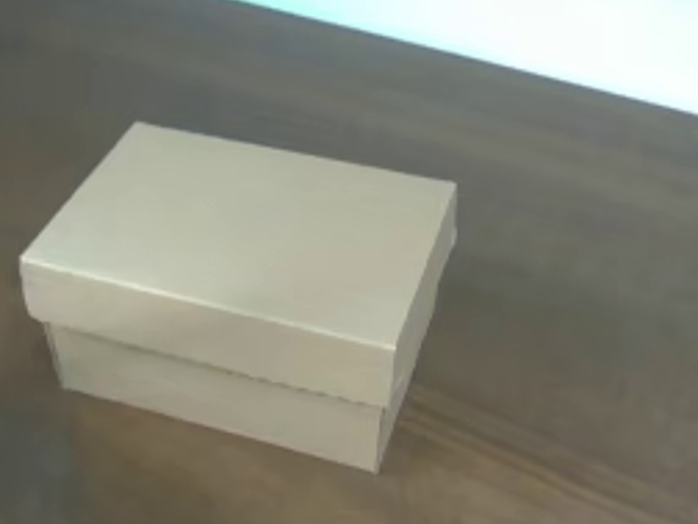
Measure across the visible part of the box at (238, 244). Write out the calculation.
True span ≈ 15.9 cm
Edge pixels: (192, 419), (265, 148)
Span in pixels = √((265 − 192)² + (419 − 148)²) = 281 px
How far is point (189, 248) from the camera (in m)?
0.46
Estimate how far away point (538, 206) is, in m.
0.65
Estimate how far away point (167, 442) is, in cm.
50.3
